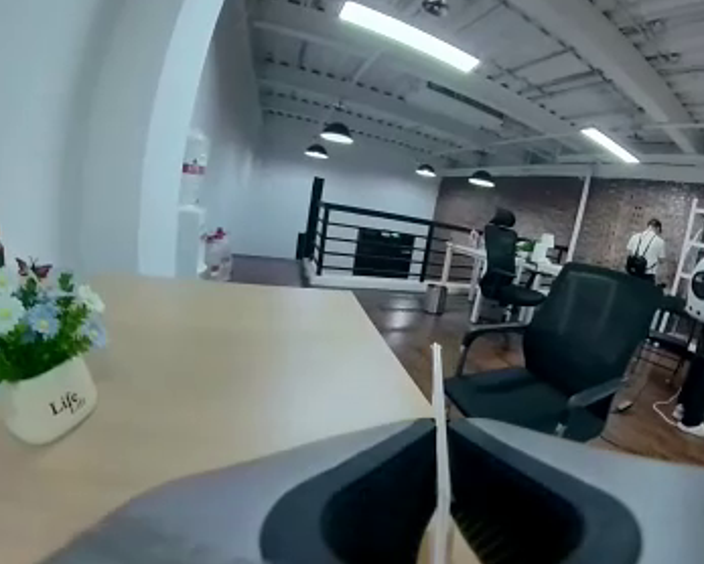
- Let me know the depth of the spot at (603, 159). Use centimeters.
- 344.9 cm
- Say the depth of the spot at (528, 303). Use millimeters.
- 2254 mm
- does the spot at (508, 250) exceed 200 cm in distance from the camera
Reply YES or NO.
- YES
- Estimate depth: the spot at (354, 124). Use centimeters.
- 487.5 cm
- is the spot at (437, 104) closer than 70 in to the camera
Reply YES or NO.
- NO
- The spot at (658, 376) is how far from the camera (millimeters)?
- 1891 mm
